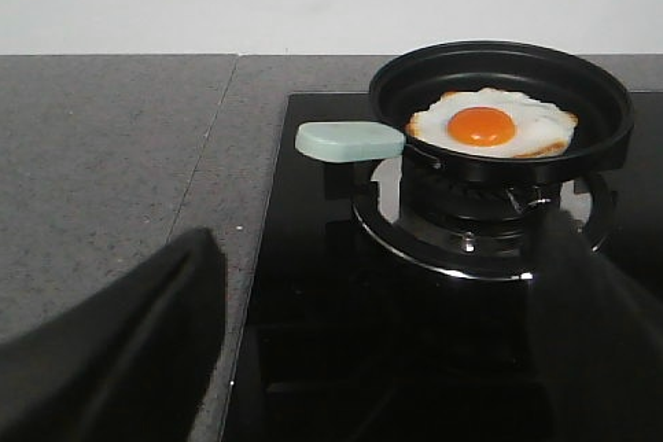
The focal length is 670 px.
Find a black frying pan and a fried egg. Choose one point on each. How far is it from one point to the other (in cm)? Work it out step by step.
Black frying pan: at (406, 85), depth ≈ 47.9 cm
Fried egg: at (489, 122), depth ≈ 41.6 cm
Difference across the image ≈ 5.6 cm
Depth difference = 47.9 - 41.6 = 6.3 cm
Total distance = √(difference across the image² + depth difference²) = √(5.6² + 6.3²) = 8.4 cm
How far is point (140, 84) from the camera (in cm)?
63.0
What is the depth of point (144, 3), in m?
0.664
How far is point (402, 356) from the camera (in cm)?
35.1
